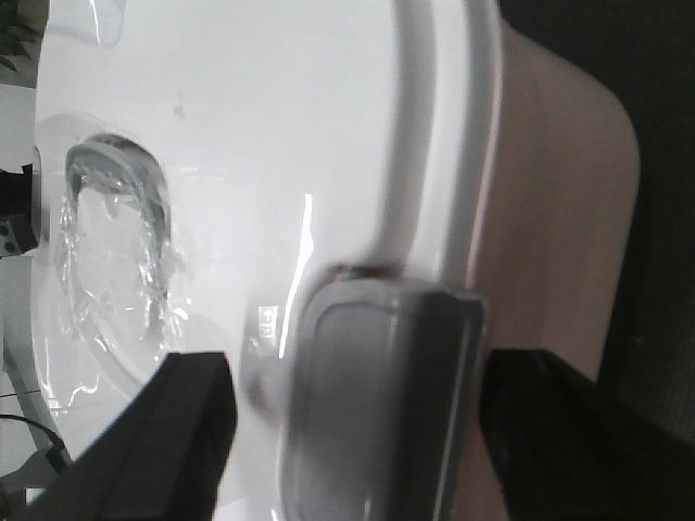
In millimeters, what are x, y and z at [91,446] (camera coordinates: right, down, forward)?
(-36, 29, 77)

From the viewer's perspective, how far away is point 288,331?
11.9 cm

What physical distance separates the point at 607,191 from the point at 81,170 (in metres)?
0.200

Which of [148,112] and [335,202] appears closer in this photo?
[335,202]

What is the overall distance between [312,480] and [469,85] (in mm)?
79

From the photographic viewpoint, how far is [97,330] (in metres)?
0.227

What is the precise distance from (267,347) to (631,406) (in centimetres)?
14.8

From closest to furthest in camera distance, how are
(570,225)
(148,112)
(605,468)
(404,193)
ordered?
(605,468) → (404,193) → (570,225) → (148,112)

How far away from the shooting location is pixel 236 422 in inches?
4.17

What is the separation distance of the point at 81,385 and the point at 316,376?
0.175m

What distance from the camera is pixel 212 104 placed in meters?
0.141

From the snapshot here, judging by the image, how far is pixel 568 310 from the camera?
158 mm

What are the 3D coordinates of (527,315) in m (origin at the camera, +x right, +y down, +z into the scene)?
(0.044, 0.018, 0.131)

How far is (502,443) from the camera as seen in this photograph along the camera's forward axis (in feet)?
0.301

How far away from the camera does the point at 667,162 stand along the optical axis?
0.188 metres

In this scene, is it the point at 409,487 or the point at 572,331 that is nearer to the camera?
the point at 409,487

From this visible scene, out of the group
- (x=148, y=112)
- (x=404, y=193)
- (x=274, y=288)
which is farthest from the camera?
(x=148, y=112)

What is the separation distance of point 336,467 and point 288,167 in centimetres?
6.1

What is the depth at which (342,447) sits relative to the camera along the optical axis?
99 mm

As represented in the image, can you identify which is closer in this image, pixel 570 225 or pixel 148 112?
pixel 570 225

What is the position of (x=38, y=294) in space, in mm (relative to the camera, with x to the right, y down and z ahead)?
(-178, 30, 313)

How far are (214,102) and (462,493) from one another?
0.359 ft

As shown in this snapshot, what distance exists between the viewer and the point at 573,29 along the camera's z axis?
217mm
